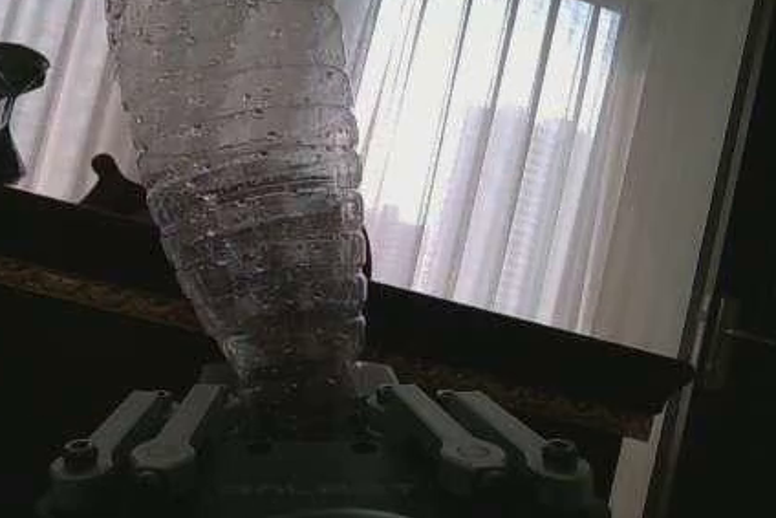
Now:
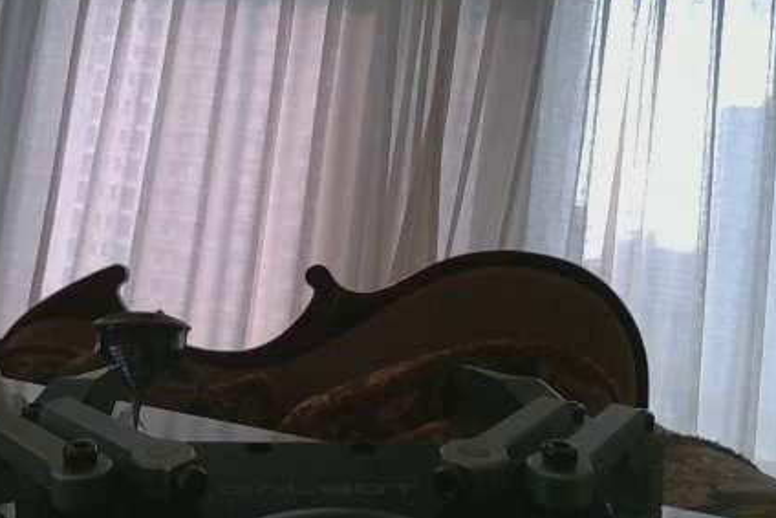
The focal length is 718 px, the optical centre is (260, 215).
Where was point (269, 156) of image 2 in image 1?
[65, 51]
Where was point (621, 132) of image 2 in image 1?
[380, 85]
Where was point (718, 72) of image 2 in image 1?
[460, 49]
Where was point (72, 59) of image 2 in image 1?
out of view
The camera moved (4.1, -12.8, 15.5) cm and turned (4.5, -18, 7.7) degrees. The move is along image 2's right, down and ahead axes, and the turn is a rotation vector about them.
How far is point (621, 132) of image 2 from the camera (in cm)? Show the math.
Match in image 1: (380, 85)
Lens distortion: small
With the camera's turn undone = (380, 85) rotated by (-4.5, 18, -7.7) degrees = (612, 100)
Parallax in y = 100 - 132 = -32 px
Pixels from centre = 100 - 215 = -115 px
Depth = (focal length * move down - pixels from centre * move ahead) / parallax = (718 * (-12.8) - (-115) * 15.5) / (-32) = (-9190.4 - (-1782.5)) / (-32) = -7407.9 / (-32) = 231.5 cm
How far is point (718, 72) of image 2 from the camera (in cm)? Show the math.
Match in image 1: (460, 49)
Lens distortion: small
With the camera's turn undone = (460, 49) rotated by (-4.5, 18, -7.7) degrees = (704, 43)
Parallax in y = 43 - 72 = -29 px
Pixels from centre = 43 - 215 = -172 px
Depth = (focal length * move down - pixels from centre * move ahead) / parallax = (718 * (-12.8) - (-172) * 15.5) / (-29) = (-9190.4 - (-2666)) / (-29) = -6524.4 / (-29) = 225.0 cm
